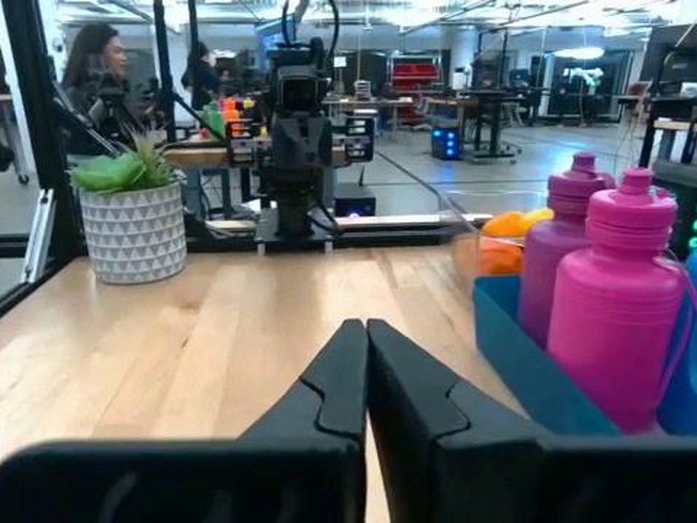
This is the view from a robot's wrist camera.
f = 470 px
Estimate how far from the lens the spot at (552, 87) is.
Options: 5685 mm | 3029 mm
=> 5685 mm
How much distance separates the camera from the spot at (18, 22)?
Options: 1390 mm | 601 mm | 914 mm
=> 601 mm
The spot at (246, 483) and the spot at (686, 313): which one is nearer to the camera?
Options: the spot at (246, 483) | the spot at (686, 313)
=> the spot at (246, 483)
is the spot at (431, 467) closer than 100 mm to the camera
Options: No | Yes
=> Yes
What is the true 3D distance from the spot at (552, 87) to the spot at (282, 279)?
Options: 6008 mm | 9569 mm
=> 6008 mm
